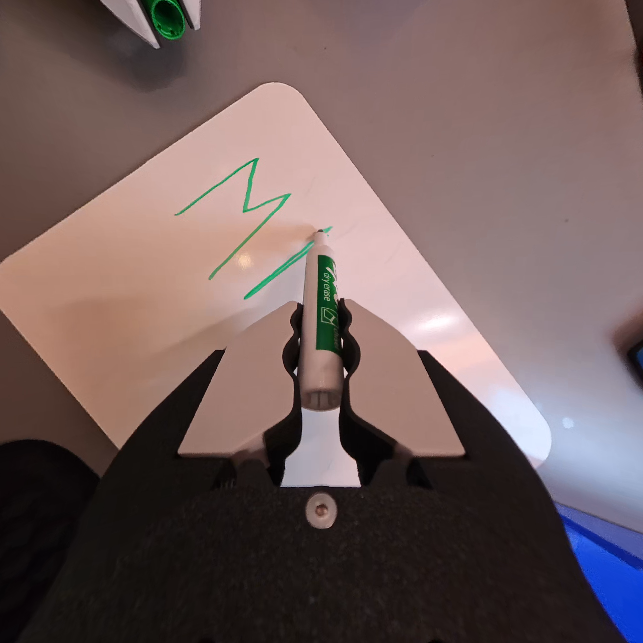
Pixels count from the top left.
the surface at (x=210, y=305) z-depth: 174 mm
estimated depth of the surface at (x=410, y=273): 187 mm
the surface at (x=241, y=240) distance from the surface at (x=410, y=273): 116 mm
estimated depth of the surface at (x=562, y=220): 198 mm
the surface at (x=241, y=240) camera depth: 177 mm
